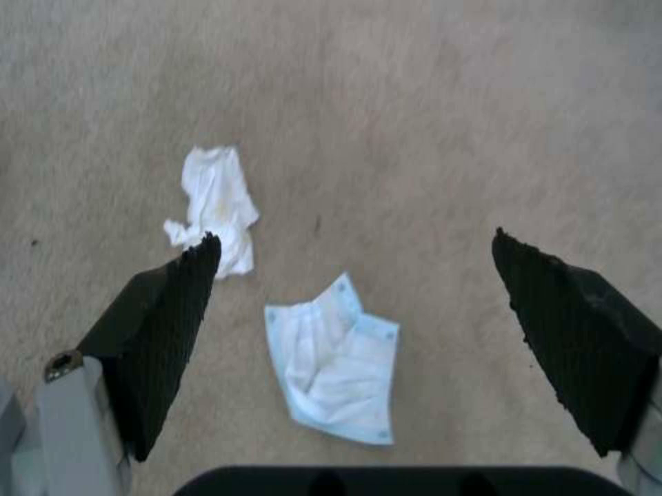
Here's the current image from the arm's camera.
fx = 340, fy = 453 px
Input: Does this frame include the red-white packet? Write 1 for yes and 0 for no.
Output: 0
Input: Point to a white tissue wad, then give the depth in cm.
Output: (214,206), 34.3 cm
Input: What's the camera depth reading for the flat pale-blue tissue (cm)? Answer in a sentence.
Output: The distance from the camera to the flat pale-blue tissue is 30.8 cm.
